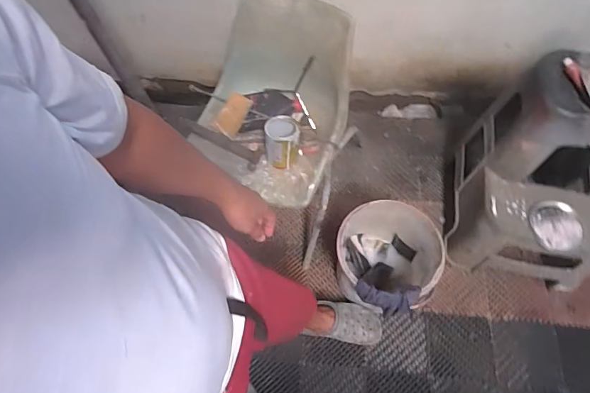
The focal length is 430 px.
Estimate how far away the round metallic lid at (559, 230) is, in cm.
124.8
